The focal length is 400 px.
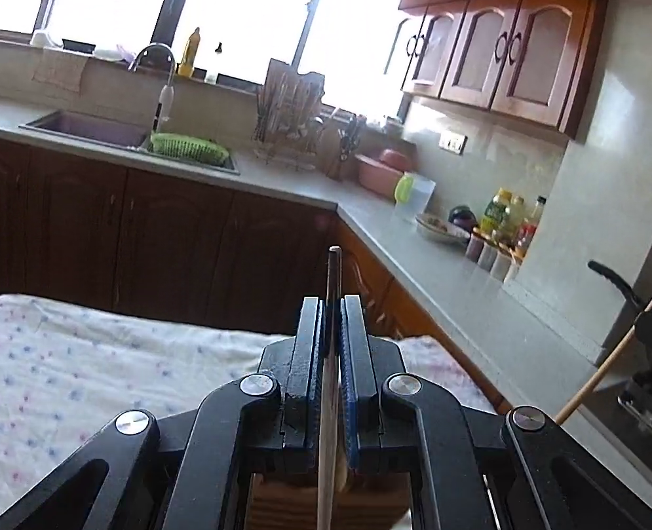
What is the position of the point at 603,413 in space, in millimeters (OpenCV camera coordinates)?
(479, 282, 554)

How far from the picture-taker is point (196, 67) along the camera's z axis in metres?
1.585

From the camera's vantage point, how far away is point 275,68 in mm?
1513

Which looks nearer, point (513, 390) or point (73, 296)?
point (513, 390)

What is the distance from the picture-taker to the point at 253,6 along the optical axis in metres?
1.613

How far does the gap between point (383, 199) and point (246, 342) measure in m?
1.186

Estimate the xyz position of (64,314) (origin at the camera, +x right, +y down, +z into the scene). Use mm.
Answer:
(-373, 84, 493)

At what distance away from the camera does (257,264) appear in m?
1.411

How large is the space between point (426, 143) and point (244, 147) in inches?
35.02

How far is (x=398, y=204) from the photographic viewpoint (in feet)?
4.771

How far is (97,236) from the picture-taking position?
1.186 m

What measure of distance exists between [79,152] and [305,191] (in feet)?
2.550

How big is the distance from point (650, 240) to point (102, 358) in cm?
101.1

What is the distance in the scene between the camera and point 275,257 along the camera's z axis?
55.82 inches

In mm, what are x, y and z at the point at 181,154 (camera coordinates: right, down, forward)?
(-487, -360, 1257)

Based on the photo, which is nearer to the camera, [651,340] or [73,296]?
[651,340]

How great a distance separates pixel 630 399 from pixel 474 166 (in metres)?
1.178

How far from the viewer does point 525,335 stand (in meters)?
0.816

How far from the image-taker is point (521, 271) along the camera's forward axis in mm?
1013

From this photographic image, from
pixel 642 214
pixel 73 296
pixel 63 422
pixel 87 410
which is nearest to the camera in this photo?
pixel 63 422

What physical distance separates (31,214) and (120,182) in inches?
13.88

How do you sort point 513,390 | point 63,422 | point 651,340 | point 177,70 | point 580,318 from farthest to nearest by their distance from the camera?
1. point 177,70
2. point 580,318
3. point 513,390
4. point 63,422
5. point 651,340
